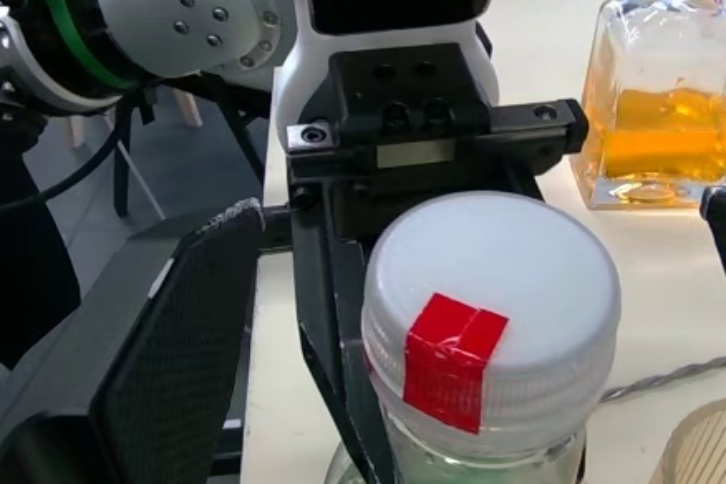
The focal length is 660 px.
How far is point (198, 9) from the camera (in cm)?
23.2
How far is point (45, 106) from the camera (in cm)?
27.5
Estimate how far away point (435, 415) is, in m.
0.083
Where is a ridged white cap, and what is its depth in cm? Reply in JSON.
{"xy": [489, 314], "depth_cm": 8.1}
